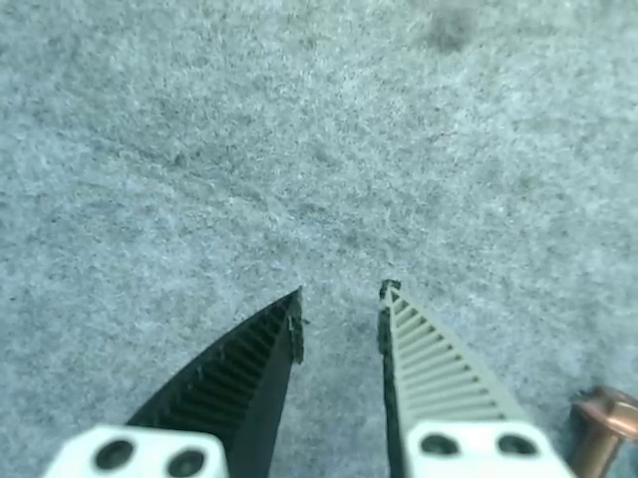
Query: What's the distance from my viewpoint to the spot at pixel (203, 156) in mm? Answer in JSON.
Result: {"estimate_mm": 144}
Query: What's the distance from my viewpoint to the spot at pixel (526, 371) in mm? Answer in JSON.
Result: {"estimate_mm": 144}
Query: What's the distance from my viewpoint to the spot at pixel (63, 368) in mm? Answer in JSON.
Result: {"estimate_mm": 147}
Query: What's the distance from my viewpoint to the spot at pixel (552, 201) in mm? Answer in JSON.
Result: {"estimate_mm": 142}
